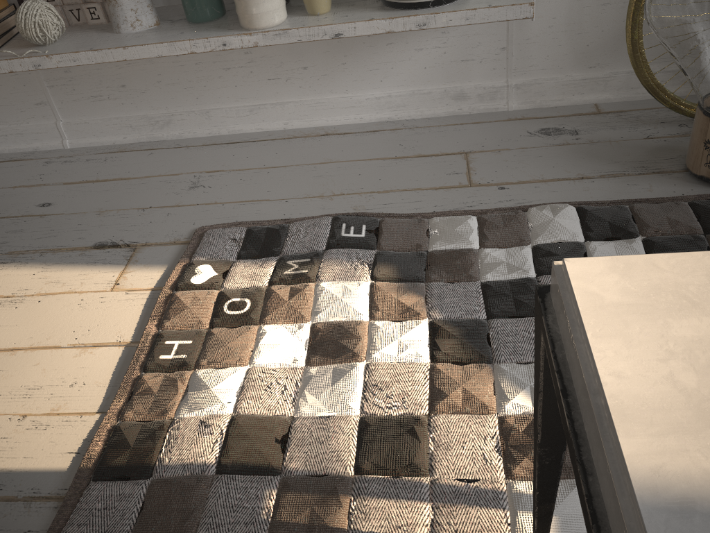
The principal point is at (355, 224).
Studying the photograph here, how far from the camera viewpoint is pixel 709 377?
0.37 meters

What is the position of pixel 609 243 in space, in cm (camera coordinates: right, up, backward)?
(51, -4, -122)

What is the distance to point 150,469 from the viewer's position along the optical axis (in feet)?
3.08

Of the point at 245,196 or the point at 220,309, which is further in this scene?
the point at 245,196

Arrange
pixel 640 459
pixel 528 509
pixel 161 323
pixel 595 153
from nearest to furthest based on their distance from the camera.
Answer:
pixel 640 459, pixel 528 509, pixel 161 323, pixel 595 153

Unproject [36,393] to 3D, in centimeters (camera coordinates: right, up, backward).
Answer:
(-59, -31, -113)

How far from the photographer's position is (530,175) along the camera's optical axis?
148cm

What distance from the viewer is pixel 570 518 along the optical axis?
80cm

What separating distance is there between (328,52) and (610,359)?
4.79ft

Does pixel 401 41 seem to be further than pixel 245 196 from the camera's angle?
Yes

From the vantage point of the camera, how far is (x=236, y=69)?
1.77 metres

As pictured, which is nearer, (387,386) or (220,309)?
(387,386)

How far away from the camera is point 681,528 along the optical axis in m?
0.31

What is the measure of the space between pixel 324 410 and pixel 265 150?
0.94 m

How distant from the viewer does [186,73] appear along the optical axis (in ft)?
5.87

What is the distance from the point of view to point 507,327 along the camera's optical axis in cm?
108

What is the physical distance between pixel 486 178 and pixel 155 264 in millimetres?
805

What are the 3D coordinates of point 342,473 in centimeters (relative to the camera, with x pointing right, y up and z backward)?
(-2, -36, -89)

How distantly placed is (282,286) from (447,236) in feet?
1.19

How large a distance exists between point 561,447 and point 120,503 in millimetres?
655

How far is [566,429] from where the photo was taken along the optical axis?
0.41 meters

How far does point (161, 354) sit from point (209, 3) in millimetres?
845

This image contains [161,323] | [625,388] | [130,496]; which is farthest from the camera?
[161,323]
